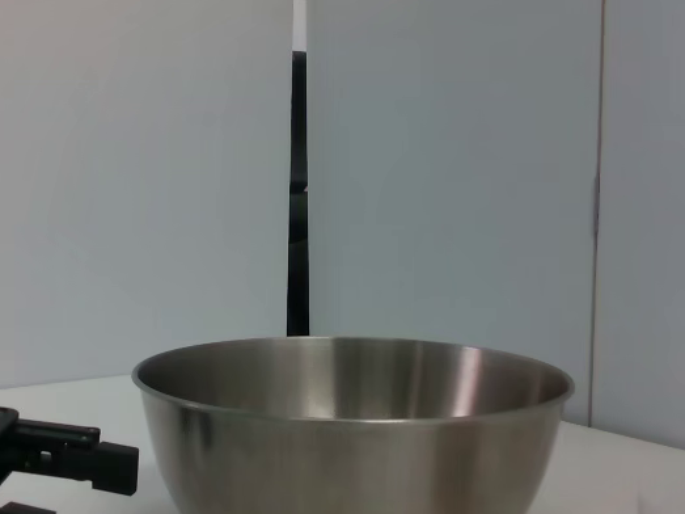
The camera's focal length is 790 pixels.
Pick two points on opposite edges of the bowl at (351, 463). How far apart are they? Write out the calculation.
True size ≈ 17.3 cm
Edge pixels: (157, 459), (545, 466)
Apparent size = √((545 − 157)² + (466 − 459)²) = 388 px
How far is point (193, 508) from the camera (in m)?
0.35
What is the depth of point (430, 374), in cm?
47.1
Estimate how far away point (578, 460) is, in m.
0.58
